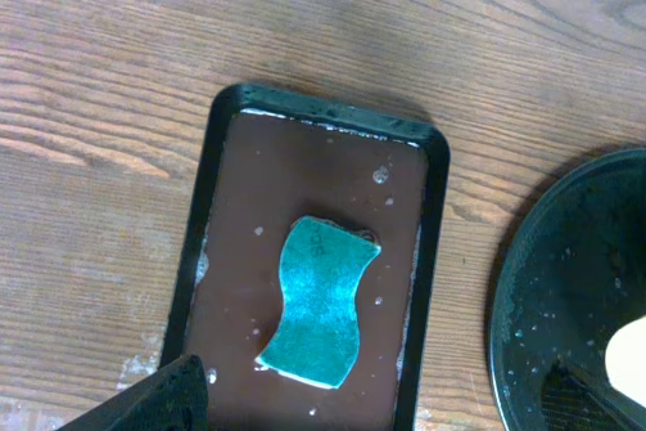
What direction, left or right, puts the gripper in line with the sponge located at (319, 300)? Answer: Pretty sure it's left.
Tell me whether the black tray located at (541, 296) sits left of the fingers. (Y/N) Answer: N
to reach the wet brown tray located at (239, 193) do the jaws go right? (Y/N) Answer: N
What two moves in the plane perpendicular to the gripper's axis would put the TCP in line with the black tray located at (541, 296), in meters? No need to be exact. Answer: To line the gripper up with the black tray located at (541, 296) in its own frame, it should move 0.15 meters to the right and 0.15 meters down.
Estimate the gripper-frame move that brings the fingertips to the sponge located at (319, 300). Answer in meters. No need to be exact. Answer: In the end effector's own frame, reaching the sponge located at (319, 300) takes a move of 0.04 meters to the left, 0.12 meters down and 0.19 meters forward.
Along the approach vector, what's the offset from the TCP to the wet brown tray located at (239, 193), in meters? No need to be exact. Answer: 0.25 meters in the pointing direction.
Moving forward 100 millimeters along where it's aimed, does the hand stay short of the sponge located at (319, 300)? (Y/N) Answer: Y
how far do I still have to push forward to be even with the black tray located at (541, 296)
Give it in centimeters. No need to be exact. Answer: 25 centimeters more.
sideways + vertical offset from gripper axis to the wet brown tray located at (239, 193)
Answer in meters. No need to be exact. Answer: Shift 0.11 meters to the left and 0.05 meters down.
